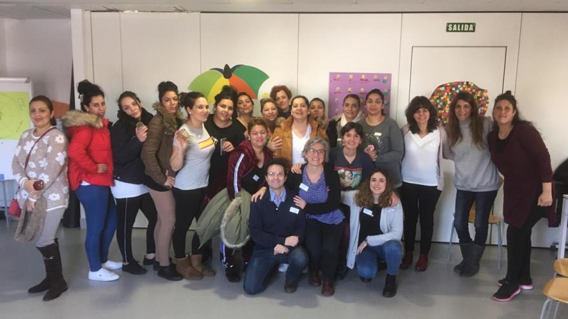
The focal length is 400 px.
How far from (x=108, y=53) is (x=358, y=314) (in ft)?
12.4

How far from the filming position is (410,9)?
4.06 metres

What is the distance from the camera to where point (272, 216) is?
305cm

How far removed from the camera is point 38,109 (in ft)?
9.14

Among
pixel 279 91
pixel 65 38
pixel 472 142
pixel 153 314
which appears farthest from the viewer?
pixel 65 38

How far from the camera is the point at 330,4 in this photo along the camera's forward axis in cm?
392

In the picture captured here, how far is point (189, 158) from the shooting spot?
3.09 metres

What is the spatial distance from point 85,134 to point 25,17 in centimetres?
293

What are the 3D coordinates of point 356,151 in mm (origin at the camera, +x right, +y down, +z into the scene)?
(600, -69, 3277)

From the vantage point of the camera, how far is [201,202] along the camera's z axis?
327 cm

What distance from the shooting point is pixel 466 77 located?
163 inches

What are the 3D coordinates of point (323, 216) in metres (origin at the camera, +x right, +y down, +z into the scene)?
(0.31, 0.46, 3.16)

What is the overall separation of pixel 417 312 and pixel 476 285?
768 millimetres

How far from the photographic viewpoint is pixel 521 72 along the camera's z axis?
4.06 metres

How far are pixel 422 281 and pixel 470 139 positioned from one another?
4.07ft

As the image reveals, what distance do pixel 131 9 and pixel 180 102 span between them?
160 cm

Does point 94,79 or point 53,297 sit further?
point 94,79

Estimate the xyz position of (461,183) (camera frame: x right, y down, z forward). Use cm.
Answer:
(148, 20, 331)

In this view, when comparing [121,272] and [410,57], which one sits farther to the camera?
[410,57]

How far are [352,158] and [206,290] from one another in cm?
156

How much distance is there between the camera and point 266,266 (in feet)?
10.0

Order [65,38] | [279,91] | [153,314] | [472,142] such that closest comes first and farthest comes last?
[153,314]
[472,142]
[279,91]
[65,38]

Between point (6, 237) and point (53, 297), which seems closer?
point (53, 297)
